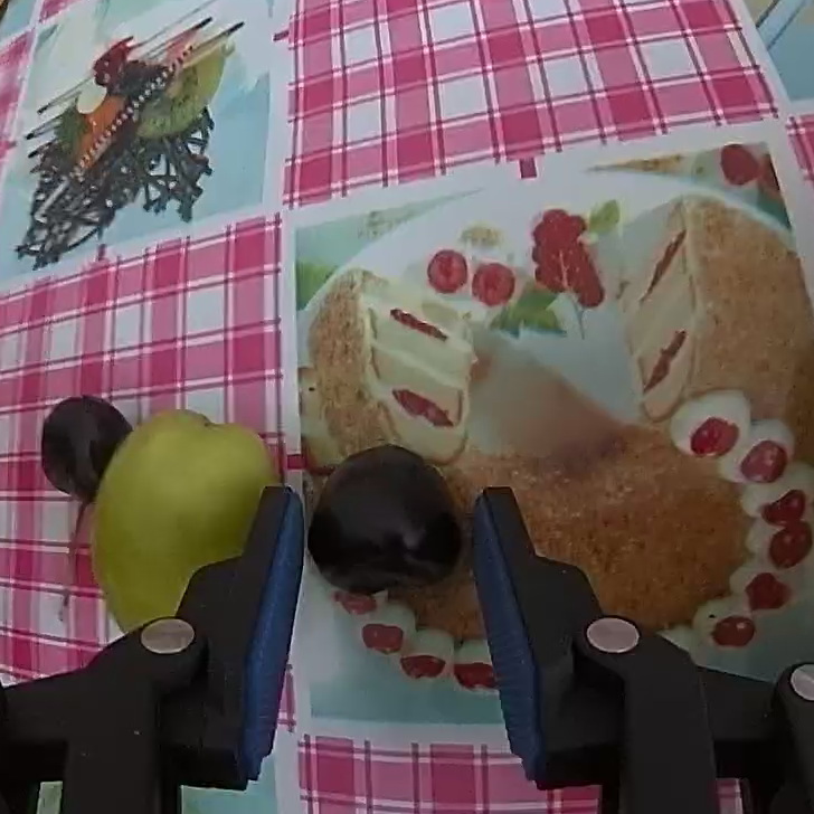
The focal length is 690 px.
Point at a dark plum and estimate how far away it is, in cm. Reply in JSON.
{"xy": [387, 524], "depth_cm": 11.7}
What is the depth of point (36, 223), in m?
0.204
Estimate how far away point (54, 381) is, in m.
0.180
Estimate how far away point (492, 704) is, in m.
0.118
